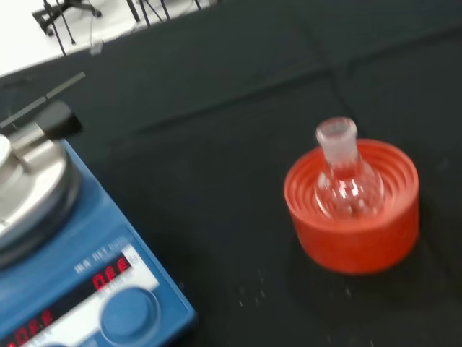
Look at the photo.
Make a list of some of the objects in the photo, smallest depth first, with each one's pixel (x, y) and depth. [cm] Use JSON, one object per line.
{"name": "red flask stand", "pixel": [371, 244], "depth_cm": 30.0}
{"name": "clear glass round-bottom flask", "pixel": [348, 187], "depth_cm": 31.6}

